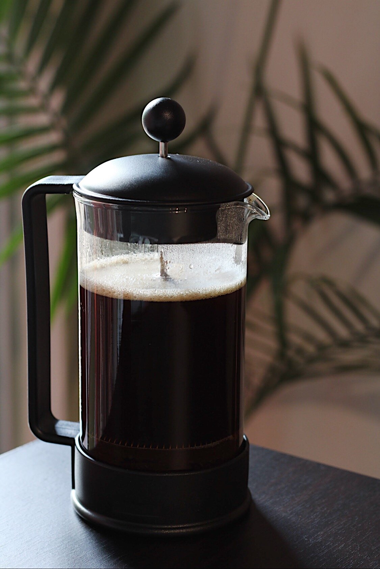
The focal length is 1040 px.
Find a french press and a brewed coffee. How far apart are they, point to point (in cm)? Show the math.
French press: pixel (148, 337), depth: about 57.9 cm
Brewed coffee: pixel (160, 363), depth: about 58.2 cm
Gap across the image: about 1.6 cm
Depth gap = 58.2 - 57.9 = 0.3 cm
Straight-line distance = sqrt(gap across the image^2 + depth gap^2) = sqrt(1.6^2 + 0.3^2) = 1.6 cm
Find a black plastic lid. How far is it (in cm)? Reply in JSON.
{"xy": [163, 169], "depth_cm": 57.2}
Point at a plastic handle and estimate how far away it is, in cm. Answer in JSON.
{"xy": [42, 310], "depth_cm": 63.8}
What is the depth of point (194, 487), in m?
0.60
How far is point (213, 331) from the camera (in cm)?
59.0
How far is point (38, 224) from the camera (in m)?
0.62
